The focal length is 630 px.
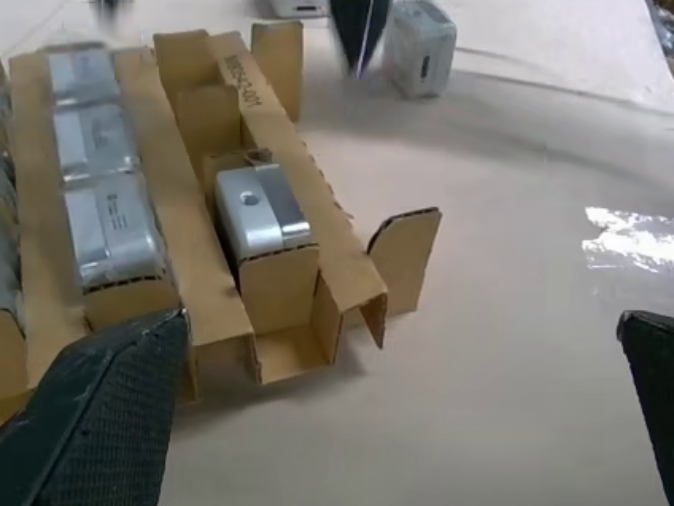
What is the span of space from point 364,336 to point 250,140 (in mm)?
87

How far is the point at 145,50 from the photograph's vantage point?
289 millimetres

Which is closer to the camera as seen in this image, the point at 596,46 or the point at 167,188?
the point at 167,188

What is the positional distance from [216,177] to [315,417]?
0.276 feet

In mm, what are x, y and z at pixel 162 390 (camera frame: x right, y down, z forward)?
(-25, 20, 90)

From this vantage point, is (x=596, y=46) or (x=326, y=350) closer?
(x=326, y=350)

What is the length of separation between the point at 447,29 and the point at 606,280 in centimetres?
15.2

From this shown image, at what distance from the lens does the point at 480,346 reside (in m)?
0.22

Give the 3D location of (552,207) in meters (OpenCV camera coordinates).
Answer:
(0.098, -0.020, 0.285)

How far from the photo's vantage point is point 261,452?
0.19 m

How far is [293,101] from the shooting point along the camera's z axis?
1.031 ft

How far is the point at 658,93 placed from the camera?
14.45 inches

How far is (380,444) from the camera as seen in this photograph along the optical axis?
191 mm

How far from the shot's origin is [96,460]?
0.07 meters

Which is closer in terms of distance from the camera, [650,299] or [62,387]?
[62,387]

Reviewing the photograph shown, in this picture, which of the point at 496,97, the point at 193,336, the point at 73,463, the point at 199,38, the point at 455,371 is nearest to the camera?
the point at 73,463

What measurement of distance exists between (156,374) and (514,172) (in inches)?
9.77

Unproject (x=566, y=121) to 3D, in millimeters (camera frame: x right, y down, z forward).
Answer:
(123, -70, 339)

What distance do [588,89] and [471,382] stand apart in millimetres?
230

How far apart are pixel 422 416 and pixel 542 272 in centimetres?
8.9

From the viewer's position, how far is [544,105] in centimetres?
34.8

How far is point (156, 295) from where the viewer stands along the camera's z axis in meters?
0.18

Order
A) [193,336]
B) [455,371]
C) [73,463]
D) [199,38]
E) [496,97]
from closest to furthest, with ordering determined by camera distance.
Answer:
[73,463] < [193,336] < [455,371] < [199,38] < [496,97]
